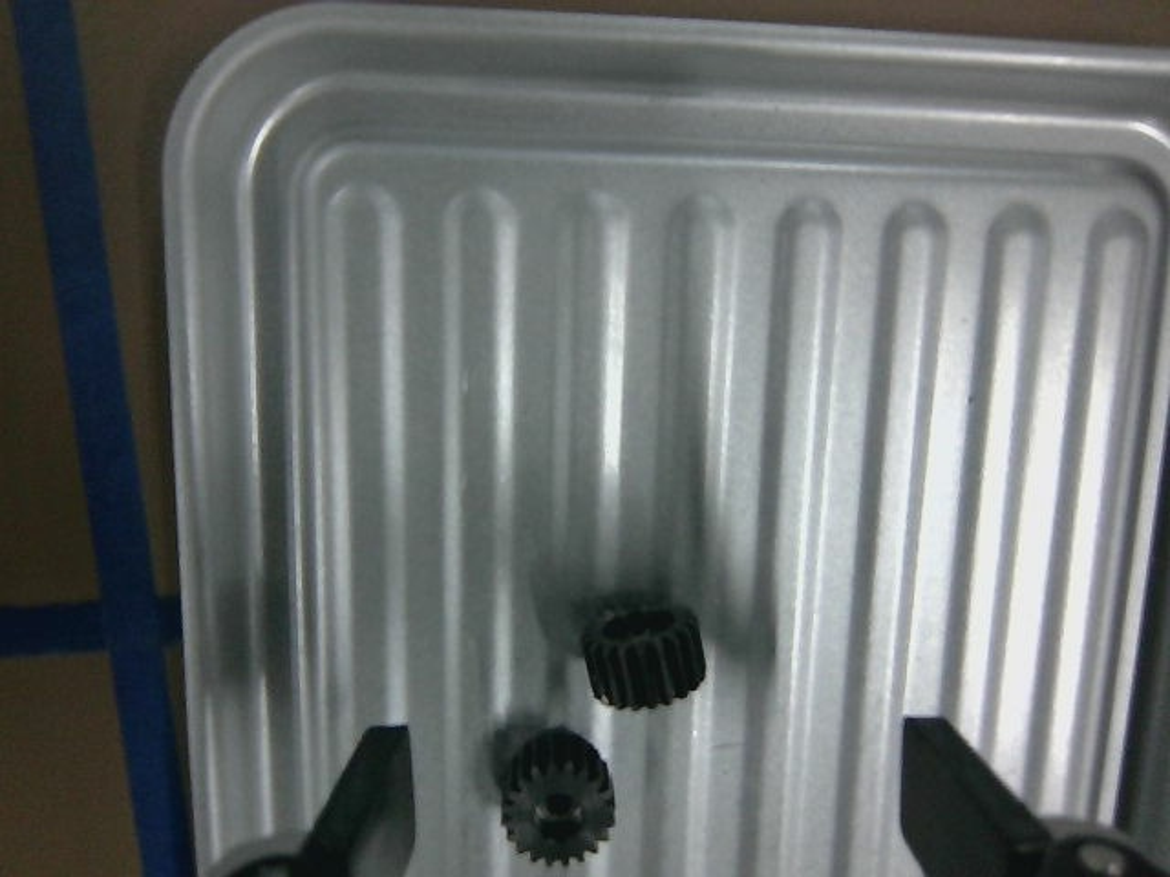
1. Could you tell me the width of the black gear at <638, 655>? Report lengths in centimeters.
2.2 centimeters
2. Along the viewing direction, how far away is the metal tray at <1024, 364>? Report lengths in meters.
0.170 meters
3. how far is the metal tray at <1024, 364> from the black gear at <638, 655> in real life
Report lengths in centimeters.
9.7 centimeters
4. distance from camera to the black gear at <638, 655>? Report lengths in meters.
0.154 meters
